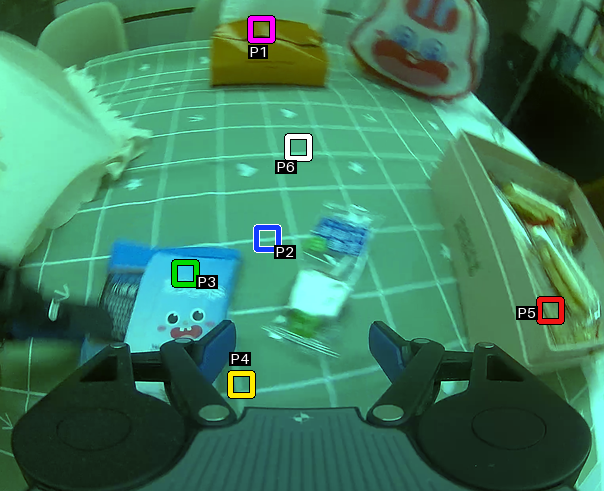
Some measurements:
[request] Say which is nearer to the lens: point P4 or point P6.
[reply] point P4
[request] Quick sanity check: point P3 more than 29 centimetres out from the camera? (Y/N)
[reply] N
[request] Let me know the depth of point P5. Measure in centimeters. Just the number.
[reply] 15
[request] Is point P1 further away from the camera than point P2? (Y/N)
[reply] Y
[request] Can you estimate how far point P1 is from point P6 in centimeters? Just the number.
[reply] 19
